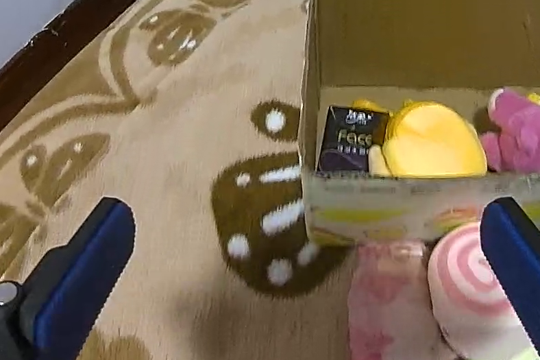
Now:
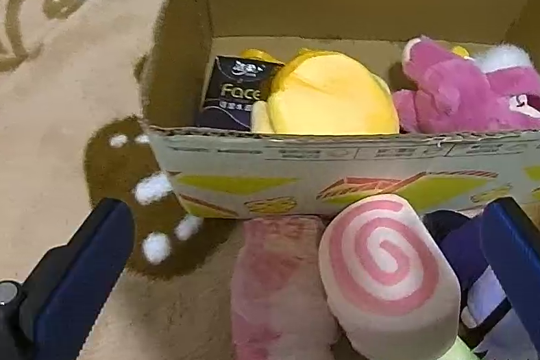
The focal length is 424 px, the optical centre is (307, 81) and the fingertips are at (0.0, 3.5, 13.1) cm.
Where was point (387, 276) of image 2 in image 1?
[486, 287]
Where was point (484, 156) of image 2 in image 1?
out of view
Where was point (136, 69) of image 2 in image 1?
[252, 116]
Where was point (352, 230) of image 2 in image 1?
[455, 250]
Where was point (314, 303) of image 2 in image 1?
[419, 313]
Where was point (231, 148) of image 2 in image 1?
[372, 188]
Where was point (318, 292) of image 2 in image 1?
[424, 303]
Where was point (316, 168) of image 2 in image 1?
[430, 201]
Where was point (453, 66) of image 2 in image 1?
[532, 113]
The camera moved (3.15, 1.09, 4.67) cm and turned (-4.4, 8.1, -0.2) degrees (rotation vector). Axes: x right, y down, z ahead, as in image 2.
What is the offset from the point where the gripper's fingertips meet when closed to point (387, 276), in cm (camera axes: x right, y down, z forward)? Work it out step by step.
Match in image 1: (486, 287)
Lens distortion: too large to triangulate
Depth ≈ 16.5 cm
Right of the camera ≈ 3.4 cm
Down from the camera ≈ 8.3 cm
Offset = (right, down, depth) − fingertips = (3.4, 8.3, 16.5) − (0.0, 3.5, 13.1) = (3.4, 4.8, 3.4) cm
Between the fingers? no
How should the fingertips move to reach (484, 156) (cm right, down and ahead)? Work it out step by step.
Match in image 1: out of view, so can't triangulate
Depth ≈ 17.7 cm
Right of the camera ≈ 7.9 cm
Down from the camera ≈ 3.4 cm
Offset = (right, down, depth) − fingertips = (7.9, 3.4, 17.7) − (0.0, 3.5, 13.1) = (7.9, -0.1, 4.6) cm
Between the fingers? no
